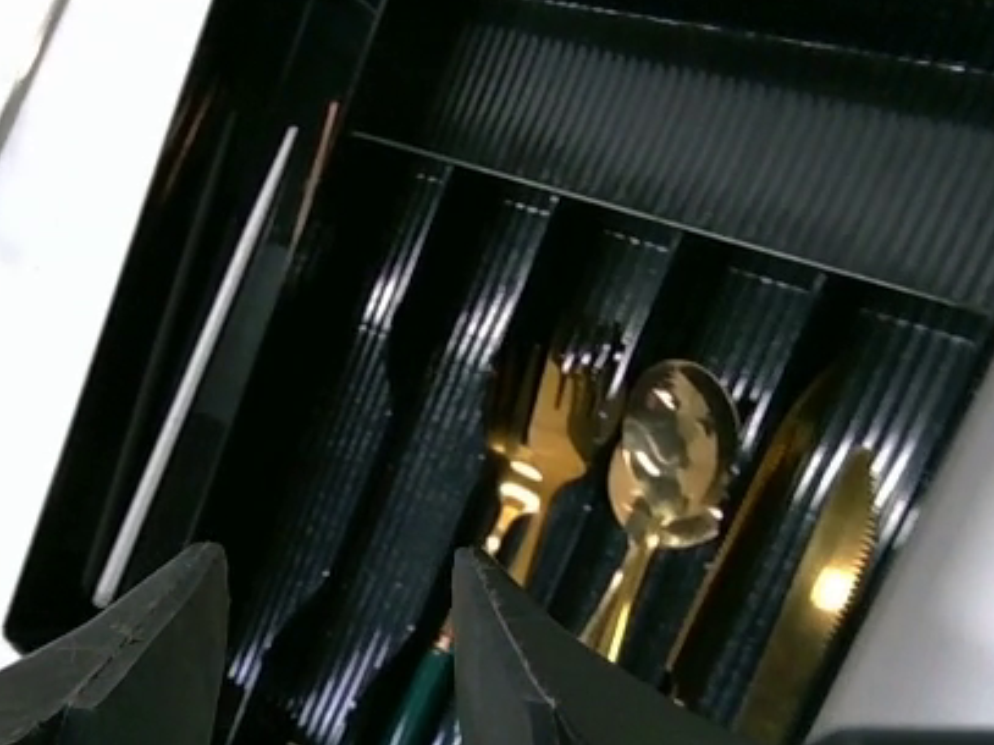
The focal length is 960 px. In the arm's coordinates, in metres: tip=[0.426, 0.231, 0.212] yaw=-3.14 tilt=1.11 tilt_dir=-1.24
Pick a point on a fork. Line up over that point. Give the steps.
Fork: pixel (550, 426)
Where the gripper would land: (676, 575)
Offset right in the picture ≈ -0.033 m
Offset up in the picture ≈ 0.047 m
Picture right, in the arm's axes = (cos(yaw), sin(yaw)) = (cos(-3.14), sin(-3.14)) = (-1.000, -0.002)
Picture up, in the arm's axes = (-sin(yaw), cos(yaw)) = (0.002, -1.000)
Move = offset right × picture right + offset up × picture up = -0.033 × (-1.000, -0.002) + 0.047 × (0.002, -1.000) = (0.033, -0.047) m
Target = tip + move = (0.426, 0.231) + (0.033, -0.047) = (0.459, 0.184) m
Distance to move = √(0.033² + (-0.047)²) = 0.057 m
Lined up already (within 0.02 m)? 0.057 ≥ 0.02, so no
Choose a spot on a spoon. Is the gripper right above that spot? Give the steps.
Spoon: pixel (670, 475)
Where the gripper would land: (676, 575)
Offset right in the picture ≈ 0.006 m
Offset up in the picture ≈ 0.029 m
Picture right, in the arm's axes = (cos(yaw), sin(yaw)) = (cos(-3.14), sin(-3.14)) = (-1.000, -0.002)
Picture up, in the arm's axes = (-sin(yaw), cos(yaw)) = (0.002, -1.000)
Move = offset right × picture right + offset up × picture up = 0.006 × (-1.000, -0.002) + 0.029 × (0.002, -1.000) = (-0.006, -0.029) m
Target = tip + move = (0.426, 0.231) + (-0.006, -0.029) = (0.420, 0.202) m
Distance to move = √((-0.006)² + (-0.029)²) = 0.030 m
Lined up (within 0.02 m)? 0.030 ≥ 0.02, so no
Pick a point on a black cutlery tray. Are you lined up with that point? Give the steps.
Black cutlery tray: pixel (772, 159)
Where the gripper would land: (676, 575)
Offset right in the picture ≈ 0.035 m
Offset up in the picture ≈ 0.128 m
Picture right, in the arm's axes = (cos(yaw), sin(yaw)) = (cos(-3.14), sin(-3.14)) = (-1.000, -0.002)
Picture up, in the arm's axes = (-sin(yaw), cos(yaw)) = (0.002, -1.000)
Move = offset right × picture right + offset up × picture up = 0.035 × (-1.000, -0.002) + 0.128 × (0.002, -1.000) = (-0.035, -0.128) m
Target = tip + move = (0.426, 0.231) + (-0.035, -0.128) = (0.391, 0.103) m
Distance to move = √((-0.035)² + (-0.128)²) = 0.133 m
Lined up (within 0.02 m)? 0.133 ≥ 0.02, so no
